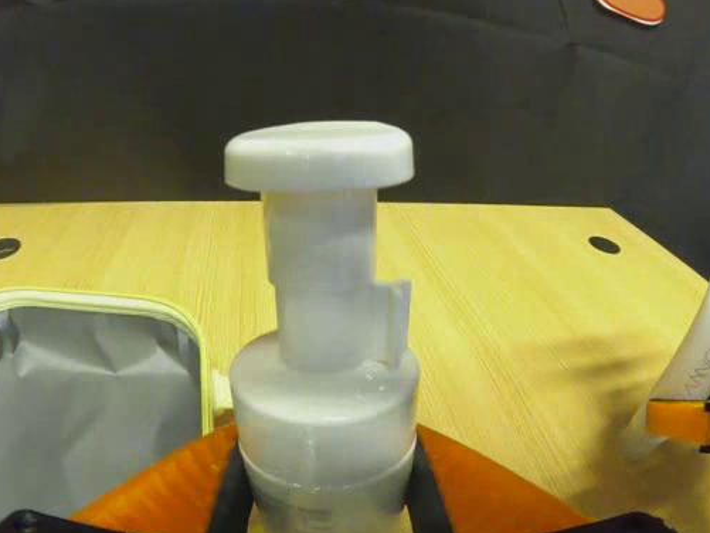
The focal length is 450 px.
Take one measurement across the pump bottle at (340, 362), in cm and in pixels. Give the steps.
Real size: about 4.5 cm
Edges: (231, 364), (417, 361)
Size in the image = sqrt((417 - 231)^2 + (364 - 361)^2) = 186 px
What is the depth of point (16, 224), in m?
0.571
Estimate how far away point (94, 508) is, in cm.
8.0
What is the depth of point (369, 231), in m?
0.089
